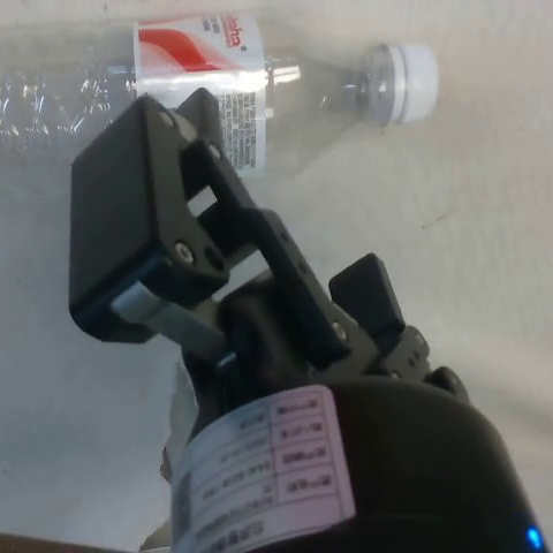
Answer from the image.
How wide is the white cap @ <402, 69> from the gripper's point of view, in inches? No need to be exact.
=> approx. 1in
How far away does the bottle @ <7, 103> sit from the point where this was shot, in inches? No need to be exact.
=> approx. 10in
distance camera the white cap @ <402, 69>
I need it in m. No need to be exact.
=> approx. 0.28m
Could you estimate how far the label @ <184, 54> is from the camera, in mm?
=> approx. 262mm
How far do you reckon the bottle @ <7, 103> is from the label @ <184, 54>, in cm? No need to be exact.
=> approx. 7cm
